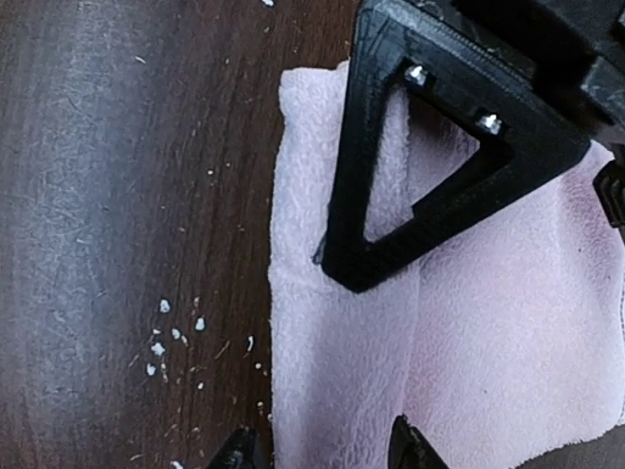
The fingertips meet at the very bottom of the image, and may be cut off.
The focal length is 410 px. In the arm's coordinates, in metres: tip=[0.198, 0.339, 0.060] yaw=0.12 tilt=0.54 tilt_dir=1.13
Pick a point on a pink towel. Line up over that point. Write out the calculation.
Pink towel: pixel (518, 344)
Going straight down, the gripper lands at: (295, 403)
Gap right in the picture: about 0.101 m
Gap up in the picture: about 0.005 m
Picture right, in the arm's axes = (cos(yaw), sin(yaw)) = (cos(0.12), sin(0.12)) = (0.993, 0.120)
Picture up, in the arm's axes = (-sin(yaw), cos(yaw)) = (-0.120, 0.993)
Move = gap right * picture right + gap up * picture up = 0.101 * (0.993, 0.120) + 0.005 * (-0.120, 0.993) = (0.100, 0.017) m
New position = tip + move = (0.198, 0.339) + (0.100, 0.017) = (0.298, 0.356) m
Length of the move = sqrt(0.100^2 + 0.017^2) = 0.101 m
Lined up to begin with (within 0.02 m)? 0.101 >= 0.02, so no
